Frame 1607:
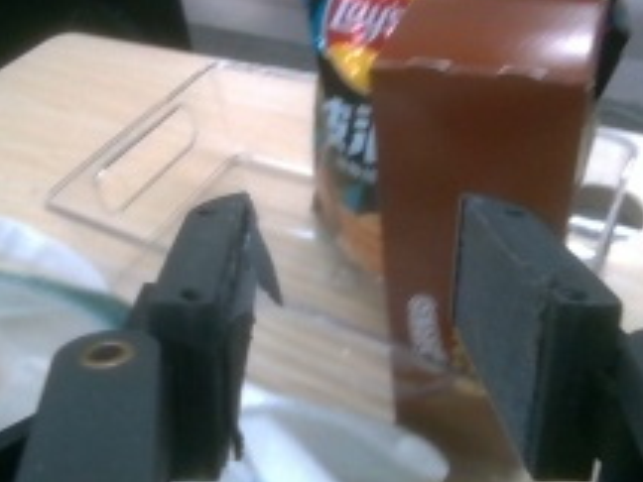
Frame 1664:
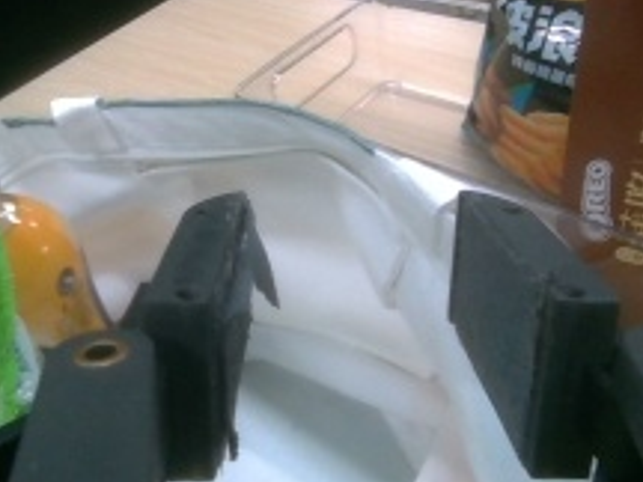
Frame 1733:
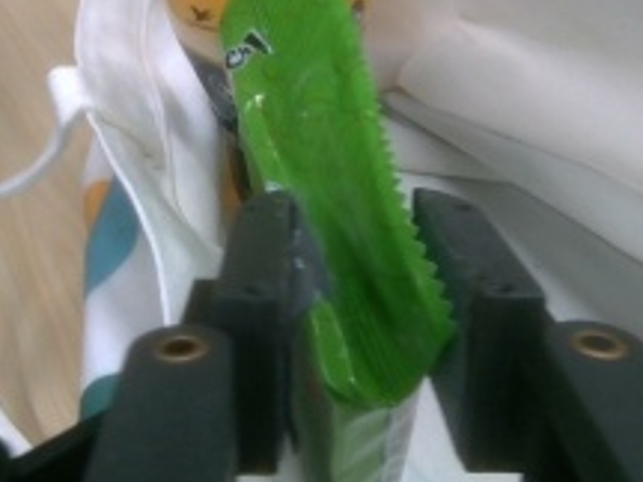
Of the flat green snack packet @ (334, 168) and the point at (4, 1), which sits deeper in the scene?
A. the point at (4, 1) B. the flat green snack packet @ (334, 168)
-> A. the point at (4, 1)
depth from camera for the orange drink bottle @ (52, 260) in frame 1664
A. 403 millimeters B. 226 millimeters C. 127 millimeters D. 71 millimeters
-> B. 226 millimeters
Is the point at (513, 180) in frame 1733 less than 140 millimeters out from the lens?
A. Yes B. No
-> B. No
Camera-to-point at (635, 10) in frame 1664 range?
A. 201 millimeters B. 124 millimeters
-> A. 201 millimeters
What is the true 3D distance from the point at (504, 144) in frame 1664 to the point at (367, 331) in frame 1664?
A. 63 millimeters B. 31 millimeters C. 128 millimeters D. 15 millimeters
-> C. 128 millimeters
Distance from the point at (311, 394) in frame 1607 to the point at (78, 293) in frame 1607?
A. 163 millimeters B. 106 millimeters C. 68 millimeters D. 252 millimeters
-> A. 163 millimeters
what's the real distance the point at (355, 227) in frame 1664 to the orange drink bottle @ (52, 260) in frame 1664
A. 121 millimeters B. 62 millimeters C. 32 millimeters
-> A. 121 millimeters
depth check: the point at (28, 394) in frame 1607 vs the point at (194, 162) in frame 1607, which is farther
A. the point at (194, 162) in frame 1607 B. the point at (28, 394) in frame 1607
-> A. the point at (194, 162) in frame 1607
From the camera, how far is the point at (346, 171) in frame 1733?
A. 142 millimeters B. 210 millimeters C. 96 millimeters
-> C. 96 millimeters
